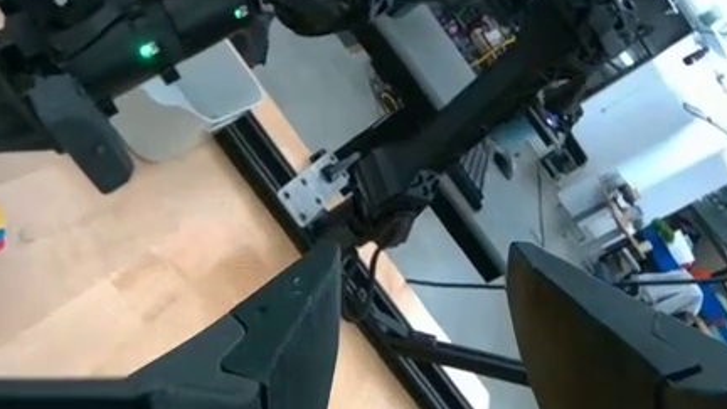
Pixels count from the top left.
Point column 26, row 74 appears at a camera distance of 286 millimetres.
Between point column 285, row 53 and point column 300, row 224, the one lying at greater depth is point column 285, row 53.
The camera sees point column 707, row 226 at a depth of 4809 millimetres.
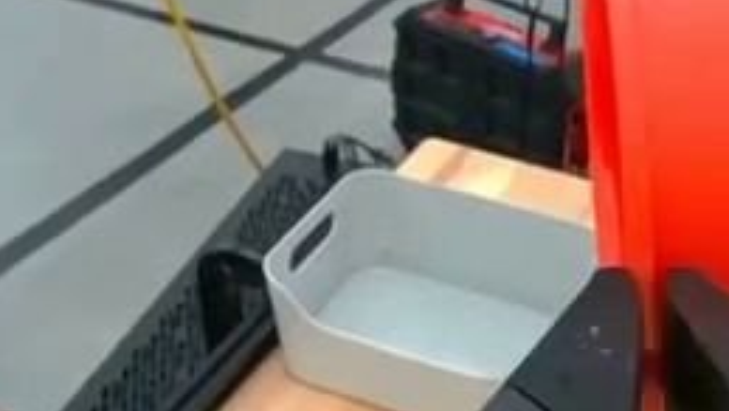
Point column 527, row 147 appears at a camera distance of 2060 millimetres.
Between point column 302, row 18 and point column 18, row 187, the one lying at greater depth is point column 302, row 18.
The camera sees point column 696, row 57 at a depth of 110 millimetres.
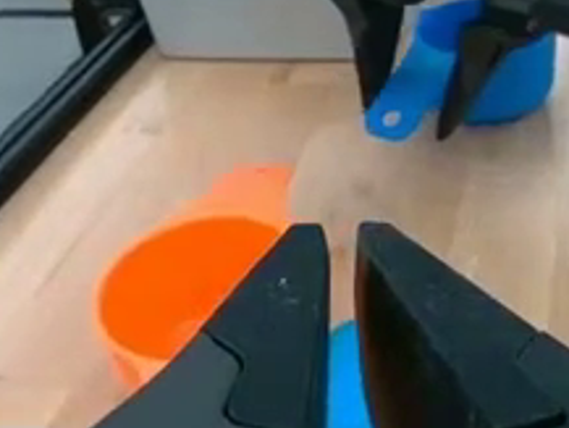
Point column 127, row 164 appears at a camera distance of 499 millimetres.
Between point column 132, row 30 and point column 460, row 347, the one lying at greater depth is point column 132, row 30.
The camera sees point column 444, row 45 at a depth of 425 millimetres.
